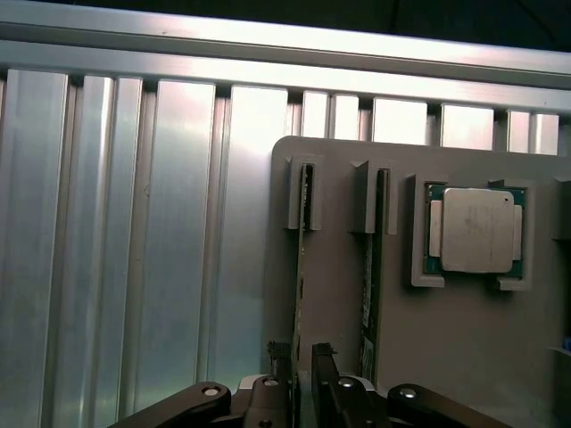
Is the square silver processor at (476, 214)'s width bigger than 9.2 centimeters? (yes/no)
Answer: No.
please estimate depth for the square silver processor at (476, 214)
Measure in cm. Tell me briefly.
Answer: The square silver processor at (476, 214) is at a depth of 17.6 centimeters.
